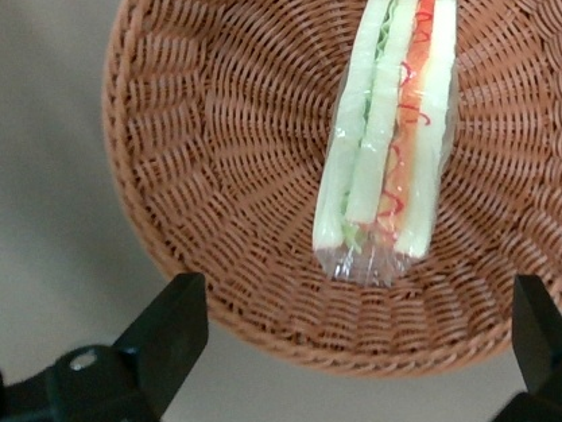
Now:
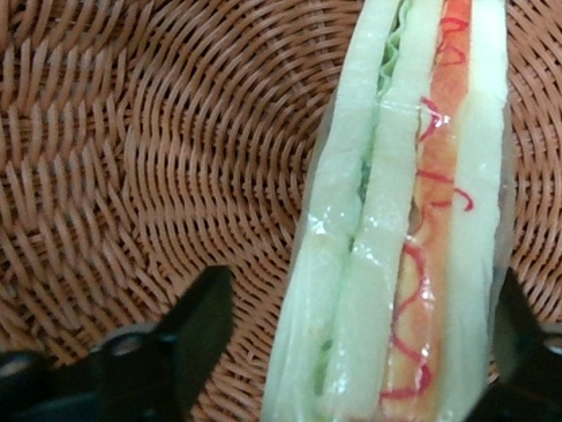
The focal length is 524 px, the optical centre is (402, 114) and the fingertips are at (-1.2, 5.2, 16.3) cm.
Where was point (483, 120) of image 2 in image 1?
[437, 74]
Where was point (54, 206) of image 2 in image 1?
[163, 144]
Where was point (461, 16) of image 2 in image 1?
[428, 11]
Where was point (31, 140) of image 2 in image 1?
[150, 99]
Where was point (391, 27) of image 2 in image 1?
[384, 19]
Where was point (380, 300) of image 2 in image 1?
[376, 168]
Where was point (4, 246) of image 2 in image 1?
[136, 167]
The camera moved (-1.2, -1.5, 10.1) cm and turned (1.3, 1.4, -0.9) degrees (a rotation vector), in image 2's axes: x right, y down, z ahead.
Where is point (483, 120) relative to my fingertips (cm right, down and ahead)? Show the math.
Match in image 1: (437, 74)
Lens distortion: small
Corrected for the turn = (437, 74) rotated by (-1.3, -1.4, 0.9) degrees = (425, 86)
Shift in x = 425 - 483 = -58 px
Pixels from centre = 425 - 402 = 23 px
Depth = (focal length * move right - pixels from centre * move ahead) / shift = (524 * (-1.2) - 23 * 10.1) / (-58) = (-628.8 - 232.3) / (-58) = -861.1 / (-58) = 14.8 cm
Right of the camera = (x - centre x) * depth / focal length = (483 - 402) * 14.8 / 524 = 2.3 cm
Down from the camera = (y - centre y) * depth / focal length = (120 - 114) * 14.8 / 524 = 0.2 cm
Offset = (right, down, depth) - fingertips = (2.3, 0.2, 14.8) - (-1.2, 5.2, 16.3) = (3.5, -5.0, -1.5) cm
Would closing now pinch that exact spot? no
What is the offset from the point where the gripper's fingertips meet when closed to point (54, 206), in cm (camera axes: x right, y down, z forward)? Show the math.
Match in image 1: (163, 144)
Lens distortion: small
Corrected for the turn = (163, 144) rotated by (-1.3, -1.4, 0.9) degrees = (146, 152)
Shift in x = 146 - 54 = 92 px
Pixels from centre = 146 - 402 = -256 px
Depth = (focal length * move right - pixels from centre * move ahead) / shift = (524 * (-1.2) - (-256) * 10.1) / 92 = (-628.8 - (-2585.6)) / 92 = 1956.8 / 92 = 21.3 cm
Right of the camera ~ -14.3 cm
Down from the camera ~ 3.8 cm
Offset = (right, down, depth) - fingertips = (-14.3, 3.8, 21.3) - (-1.2, 5.2, 16.3) = (-13.1, -1.4, 5.0) cm
Would closing now pinch that exact spot? no
